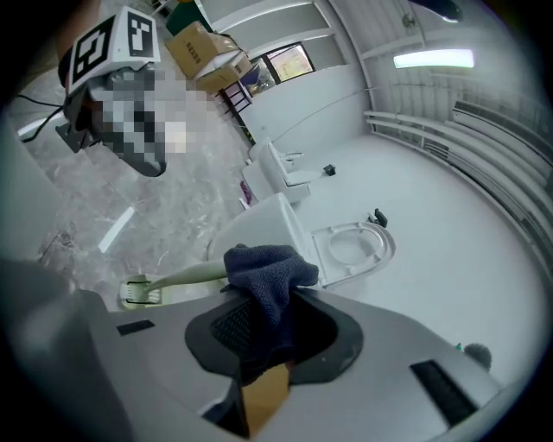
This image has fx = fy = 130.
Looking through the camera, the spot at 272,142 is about two hundred forty-five centimetres away.
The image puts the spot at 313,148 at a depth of two hundred fifty-three centimetres.
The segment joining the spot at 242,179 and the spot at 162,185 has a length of ninety-five centimetres.
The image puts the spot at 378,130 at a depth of two hundred ten centimetres.
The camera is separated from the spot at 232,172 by one hundred sixteen centimetres.
